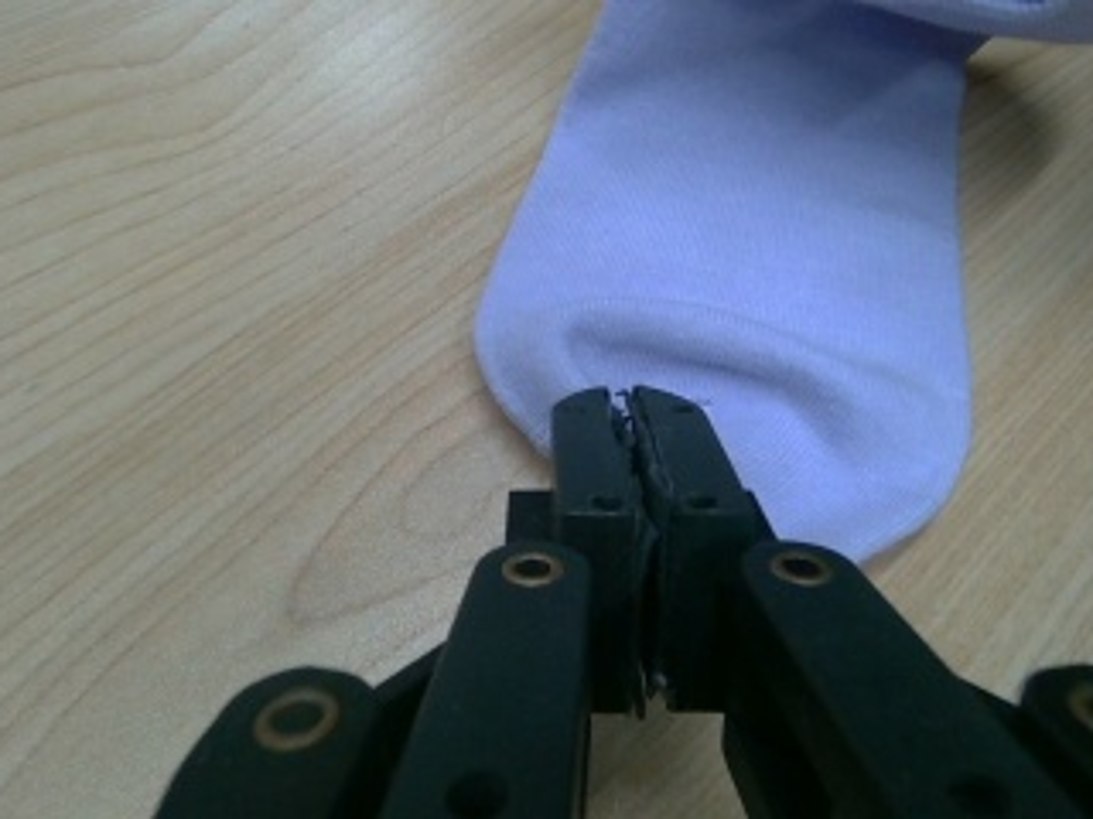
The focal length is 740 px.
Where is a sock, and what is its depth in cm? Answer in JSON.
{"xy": [725, 271], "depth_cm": 12.2}
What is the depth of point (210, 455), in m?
0.115
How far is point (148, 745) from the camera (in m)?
0.095
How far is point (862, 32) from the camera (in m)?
0.164
